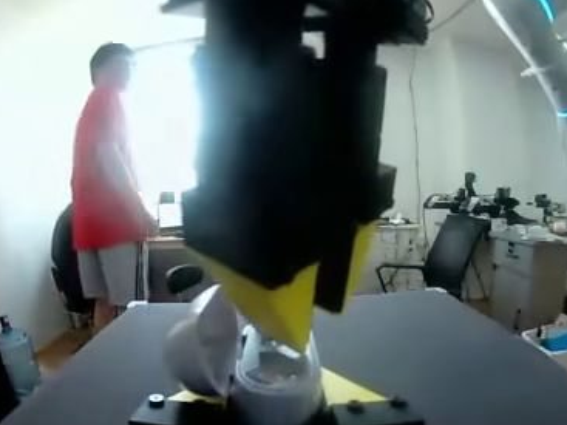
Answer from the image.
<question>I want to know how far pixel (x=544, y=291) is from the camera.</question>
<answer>It's 4.2 ft away.</answer>
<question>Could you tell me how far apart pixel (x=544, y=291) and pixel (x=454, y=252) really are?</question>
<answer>I get 2.1 ft.</answer>
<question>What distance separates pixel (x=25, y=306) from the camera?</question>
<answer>About 5.4 ft from the camera.</answer>
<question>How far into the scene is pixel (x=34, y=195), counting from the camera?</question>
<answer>Estimated at 6.1 ft.</answer>
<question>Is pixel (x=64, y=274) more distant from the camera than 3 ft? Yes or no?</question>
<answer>Yes</answer>
